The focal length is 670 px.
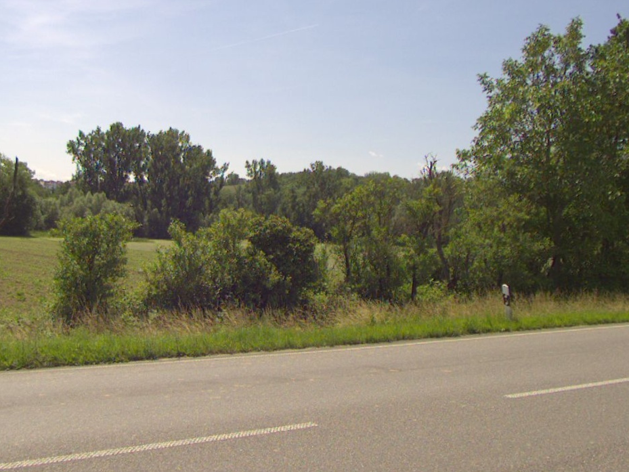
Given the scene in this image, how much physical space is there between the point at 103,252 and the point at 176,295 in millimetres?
3207

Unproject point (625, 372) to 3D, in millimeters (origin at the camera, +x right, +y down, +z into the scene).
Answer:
(4102, 1785, 9908)

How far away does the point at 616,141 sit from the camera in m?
32.2

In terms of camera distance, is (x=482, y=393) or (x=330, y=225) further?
(x=330, y=225)

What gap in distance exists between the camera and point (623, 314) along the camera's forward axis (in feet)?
63.8

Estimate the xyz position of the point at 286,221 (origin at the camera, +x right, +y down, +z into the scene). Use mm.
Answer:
(-921, -404, 20394)

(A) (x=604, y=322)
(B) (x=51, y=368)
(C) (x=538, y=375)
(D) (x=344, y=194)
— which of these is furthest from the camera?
(D) (x=344, y=194)

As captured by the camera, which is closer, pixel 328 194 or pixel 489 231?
pixel 328 194

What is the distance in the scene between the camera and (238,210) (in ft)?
61.3

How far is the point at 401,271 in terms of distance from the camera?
25959mm

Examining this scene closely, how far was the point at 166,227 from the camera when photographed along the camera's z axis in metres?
17.9

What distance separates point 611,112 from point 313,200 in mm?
15248

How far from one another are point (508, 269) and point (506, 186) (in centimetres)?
468

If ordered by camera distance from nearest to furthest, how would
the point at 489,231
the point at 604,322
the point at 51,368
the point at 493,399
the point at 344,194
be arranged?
the point at 493,399
the point at 51,368
the point at 604,322
the point at 344,194
the point at 489,231

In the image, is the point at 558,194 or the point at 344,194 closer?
the point at 344,194

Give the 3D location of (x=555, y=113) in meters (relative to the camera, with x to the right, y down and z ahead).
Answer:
(10.47, -5.22, 32.64)

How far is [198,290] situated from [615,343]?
1007 centimetres

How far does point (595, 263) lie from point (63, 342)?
29009 mm

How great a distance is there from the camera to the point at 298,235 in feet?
65.1

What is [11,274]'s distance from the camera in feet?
149

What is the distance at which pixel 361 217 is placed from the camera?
26851mm

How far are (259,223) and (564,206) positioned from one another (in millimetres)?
21163

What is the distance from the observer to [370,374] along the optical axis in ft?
28.7
